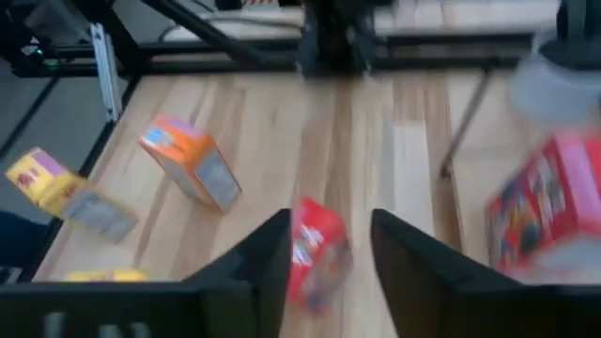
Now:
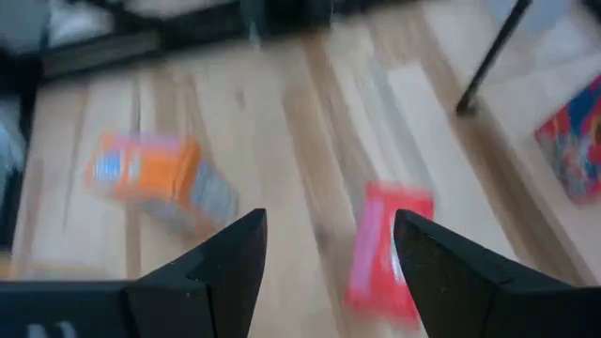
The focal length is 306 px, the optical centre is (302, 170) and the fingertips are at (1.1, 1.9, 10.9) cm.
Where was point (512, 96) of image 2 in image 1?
[477, 171]
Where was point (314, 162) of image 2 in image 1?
[307, 179]
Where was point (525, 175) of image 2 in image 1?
[462, 238]
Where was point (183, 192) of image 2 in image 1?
[191, 167]
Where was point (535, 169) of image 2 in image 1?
[468, 236]
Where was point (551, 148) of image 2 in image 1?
[487, 223]
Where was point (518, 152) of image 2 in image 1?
[462, 218]
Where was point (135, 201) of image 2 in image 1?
[164, 165]
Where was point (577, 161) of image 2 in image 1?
[499, 239]
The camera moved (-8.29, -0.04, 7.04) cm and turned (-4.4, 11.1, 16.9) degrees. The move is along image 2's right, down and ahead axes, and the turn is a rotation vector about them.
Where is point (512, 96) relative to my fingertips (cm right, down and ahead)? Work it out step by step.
Match in image 1: (477, 171)
Lens distortion: small
Without the rotation = (477, 171) rotated by (4.4, -11.1, -16.9) degrees = (397, 110)
Shift in x = 397 − 512 = -115 px
Pixels from centre = 397 − 302 = 95 px
Depth = (focal length × move right − pixels from centre × move ahead) ÷ shift = (306 × (-8.29) − 95 × 7.04) ÷ (-115) = (-2536.74 − 668.8) ÷ (-115) = -3205.54 ÷ (-115) = 27.9 cm
Right of the camera ≈ 19.4 cm
Down from the camera ≈ -6.9 cm
Offset = (right, down, depth) − fingertips = (19.4, -6.9, 27.9) − (1.1, 1.9, 10.9) = (18.3, -8.8, 17.0) cm
Would closing now pinch that exact spot? no
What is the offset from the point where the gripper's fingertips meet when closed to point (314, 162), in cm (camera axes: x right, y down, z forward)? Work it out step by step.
Match in image 1: (307, 179)
Lens distortion: small
Without the rotation = (307, 179) rotated by (4.4, -11.1, -16.9) degrees = (247, 163)
Shift in x = 247 − 314 = -67 px
Pixels from centre = 247 − 302 = -55 px
Depth = (focal length × move right − pixels from centre × move ahead) ÷ shift = (306 × (-8.29) − (-55) × 7.04) ÷ (-67) = (-2536.74 − (-387.2)) ÷ (-67) = -2149.54 ÷ (-67) = 32.1 cm
Right of the camera = (x − centre x) × depth ÷ focal length = (314 − 302) × 32.1 ÷ 306 = 1.3 cm
Down from the camera = (y − centre y) × depth ÷ focal length = (162 − 170) × 32.1 ÷ 306 = -0.8 cm
Offset = (right, down, depth) − fingertips = (1.3, -0.8, 32.1) − (1.1, 1.9, 10.9) = (0.2, -2.7, 21.2) cm
Would closing now pinch that exact spot? no
